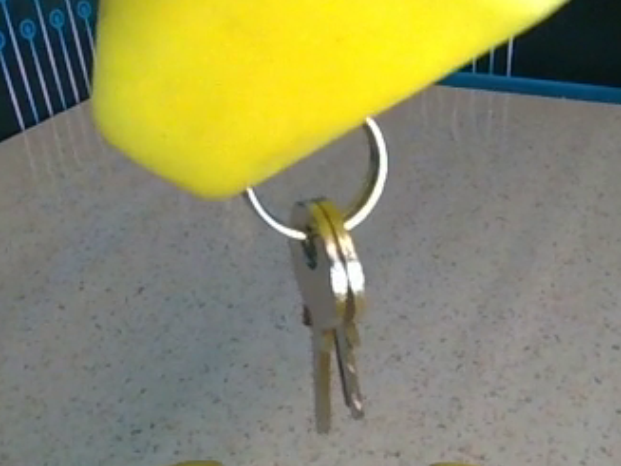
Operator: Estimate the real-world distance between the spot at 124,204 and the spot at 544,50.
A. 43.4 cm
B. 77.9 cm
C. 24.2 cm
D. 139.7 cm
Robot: A.
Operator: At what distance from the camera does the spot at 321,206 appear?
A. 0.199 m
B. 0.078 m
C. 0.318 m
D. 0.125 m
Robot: B.
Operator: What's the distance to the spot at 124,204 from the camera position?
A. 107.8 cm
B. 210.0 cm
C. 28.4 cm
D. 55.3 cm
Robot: D.
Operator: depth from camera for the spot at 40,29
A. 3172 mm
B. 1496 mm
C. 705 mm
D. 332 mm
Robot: C.
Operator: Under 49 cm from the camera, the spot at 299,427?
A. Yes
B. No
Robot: A.
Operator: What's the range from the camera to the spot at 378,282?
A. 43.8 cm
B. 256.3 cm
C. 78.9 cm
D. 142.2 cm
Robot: A.
